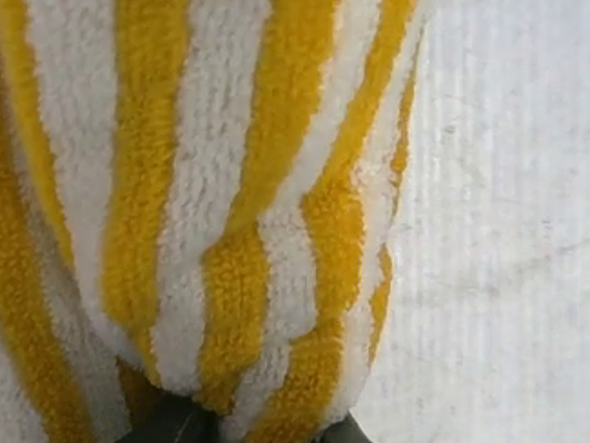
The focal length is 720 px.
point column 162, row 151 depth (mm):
102
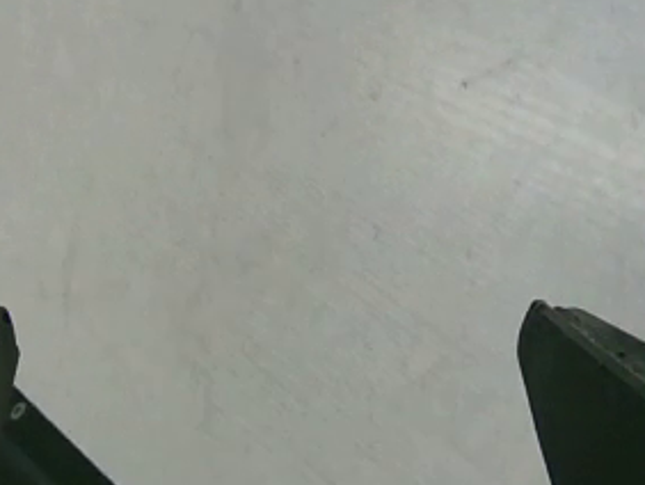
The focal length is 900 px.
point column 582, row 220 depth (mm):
287
